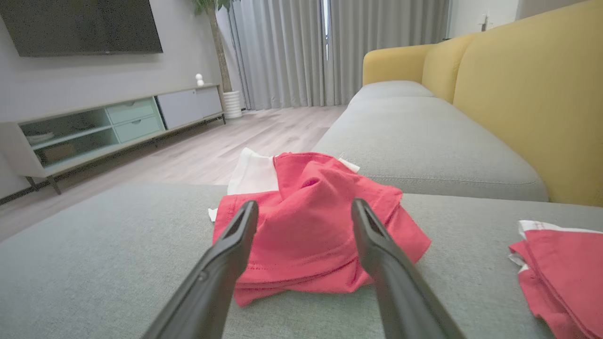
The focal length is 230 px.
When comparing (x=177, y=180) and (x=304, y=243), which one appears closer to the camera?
(x=304, y=243)

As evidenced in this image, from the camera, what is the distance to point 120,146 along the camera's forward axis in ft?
5.90

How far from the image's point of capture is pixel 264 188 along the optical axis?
0.32 m

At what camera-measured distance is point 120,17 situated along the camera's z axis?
75.28 inches

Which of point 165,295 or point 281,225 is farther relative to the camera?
point 165,295

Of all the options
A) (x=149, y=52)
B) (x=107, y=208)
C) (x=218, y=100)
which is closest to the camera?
(x=107, y=208)

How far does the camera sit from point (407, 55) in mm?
2218

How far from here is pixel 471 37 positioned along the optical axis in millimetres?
1185

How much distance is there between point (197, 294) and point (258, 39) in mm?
4005

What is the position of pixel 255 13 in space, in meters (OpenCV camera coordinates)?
(-0.653, -2.463, 3.208)

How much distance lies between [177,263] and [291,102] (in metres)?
3.68

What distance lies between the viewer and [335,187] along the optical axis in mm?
215

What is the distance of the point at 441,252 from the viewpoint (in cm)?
24.1

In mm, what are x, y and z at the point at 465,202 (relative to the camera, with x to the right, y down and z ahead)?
(241, 21, 339)

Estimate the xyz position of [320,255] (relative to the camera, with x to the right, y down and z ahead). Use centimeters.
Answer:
(1.5, 5.6, 19.6)

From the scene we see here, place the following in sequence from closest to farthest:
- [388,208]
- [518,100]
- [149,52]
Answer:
1. [388,208]
2. [518,100]
3. [149,52]

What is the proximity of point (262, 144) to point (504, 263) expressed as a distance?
6.304ft

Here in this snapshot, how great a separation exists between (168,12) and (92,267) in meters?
3.18

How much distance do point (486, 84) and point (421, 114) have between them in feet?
0.86

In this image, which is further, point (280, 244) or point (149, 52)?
point (149, 52)

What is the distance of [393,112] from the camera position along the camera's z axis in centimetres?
92.1

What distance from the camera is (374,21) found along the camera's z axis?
2861 mm

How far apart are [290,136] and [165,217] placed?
6.098 feet
